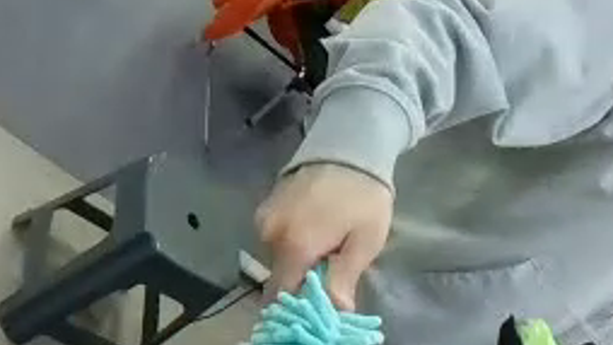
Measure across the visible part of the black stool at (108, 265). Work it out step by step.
Physical size ≈ 55.0 cm
Edges: (10, 340), (214, 186)
Size in pixels = √((214 - 10)² + (340 - 186)²) = 256 px
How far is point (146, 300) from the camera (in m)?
2.034
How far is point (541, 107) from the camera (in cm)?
71.1
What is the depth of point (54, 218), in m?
2.042
